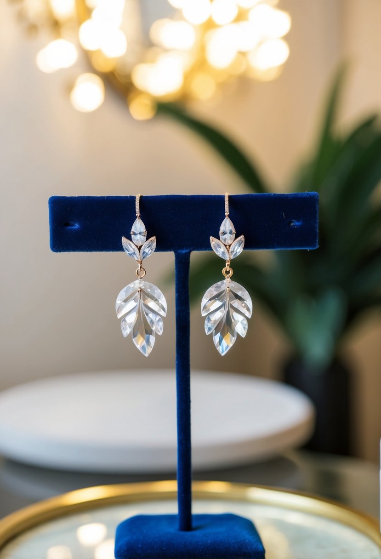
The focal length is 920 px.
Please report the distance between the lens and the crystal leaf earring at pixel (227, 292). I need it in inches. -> 11.5 in
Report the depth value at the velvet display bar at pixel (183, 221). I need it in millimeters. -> 295 mm
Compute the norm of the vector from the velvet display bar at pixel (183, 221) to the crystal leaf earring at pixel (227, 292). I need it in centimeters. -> 2.7 cm
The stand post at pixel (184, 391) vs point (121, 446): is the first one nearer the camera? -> yes
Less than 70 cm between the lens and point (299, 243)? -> yes
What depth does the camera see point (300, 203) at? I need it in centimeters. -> 29.7 cm
